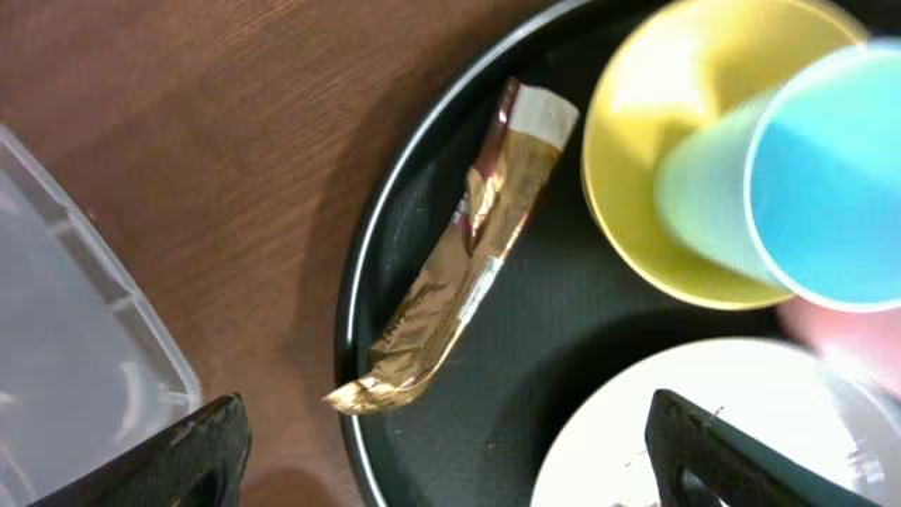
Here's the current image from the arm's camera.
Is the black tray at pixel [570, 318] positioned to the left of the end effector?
no
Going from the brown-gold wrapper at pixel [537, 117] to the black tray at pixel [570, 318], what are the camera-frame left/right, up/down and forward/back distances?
right by 0.022 m, down by 0.091 m and forward by 0.027 m
